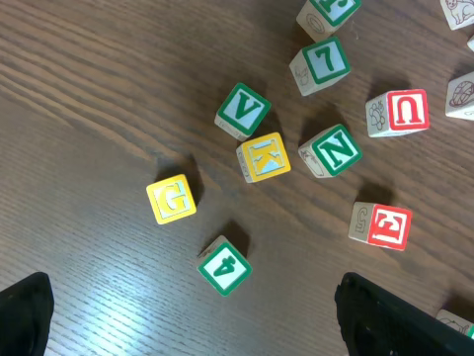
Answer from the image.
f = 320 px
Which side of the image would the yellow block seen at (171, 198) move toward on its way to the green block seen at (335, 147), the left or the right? right
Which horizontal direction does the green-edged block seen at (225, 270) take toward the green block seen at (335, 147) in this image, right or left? right
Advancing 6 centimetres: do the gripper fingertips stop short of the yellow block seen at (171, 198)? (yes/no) yes
